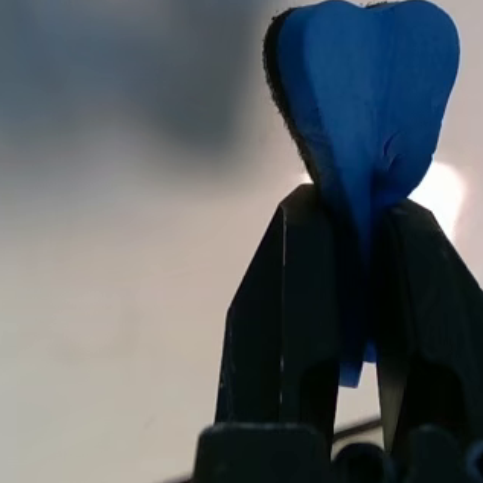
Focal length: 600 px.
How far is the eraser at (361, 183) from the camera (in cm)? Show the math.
Physical span ~ 6.3 cm
Edges: (361, 6), (361, 361)
Apparent span = 361 - 6 = 355 px
Depth = focal length * physical span / apparent span = 600 * 6.3 / 355 = 10.6 cm
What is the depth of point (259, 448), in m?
0.06
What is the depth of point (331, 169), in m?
0.11
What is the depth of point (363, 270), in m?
0.11
